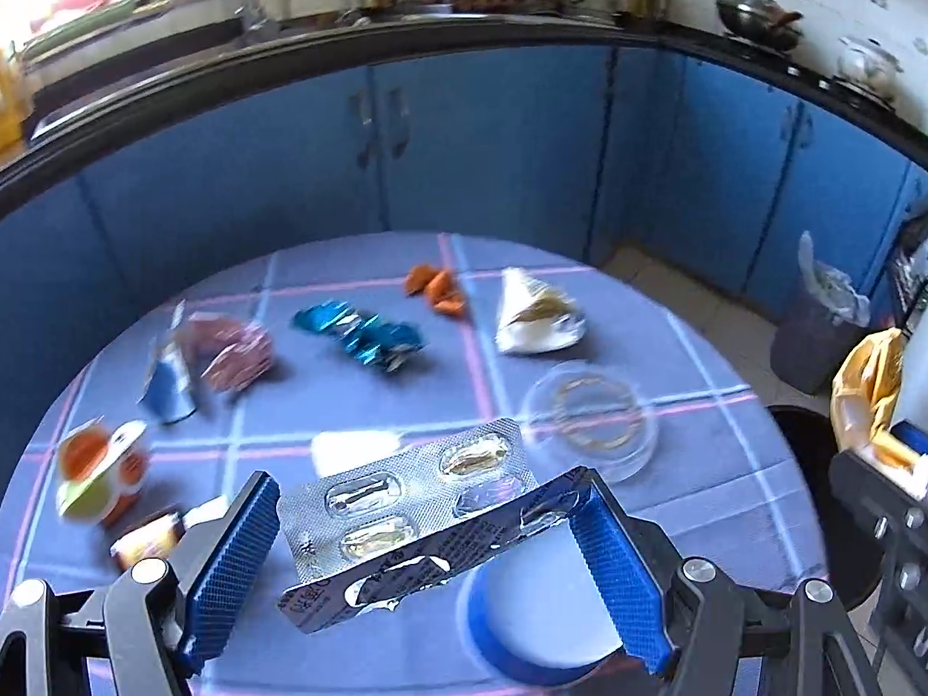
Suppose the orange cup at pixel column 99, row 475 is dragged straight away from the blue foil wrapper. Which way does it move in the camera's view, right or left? Left.
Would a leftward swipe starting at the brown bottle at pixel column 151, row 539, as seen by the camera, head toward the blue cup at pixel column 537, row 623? No.
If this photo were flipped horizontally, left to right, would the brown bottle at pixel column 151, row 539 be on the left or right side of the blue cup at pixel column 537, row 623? Right.
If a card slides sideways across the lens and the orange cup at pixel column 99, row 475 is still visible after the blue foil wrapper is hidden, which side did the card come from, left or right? Right.
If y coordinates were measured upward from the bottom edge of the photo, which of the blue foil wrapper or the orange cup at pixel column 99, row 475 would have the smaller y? The orange cup.
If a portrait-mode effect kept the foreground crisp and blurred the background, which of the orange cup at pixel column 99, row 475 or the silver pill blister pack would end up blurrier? The orange cup.
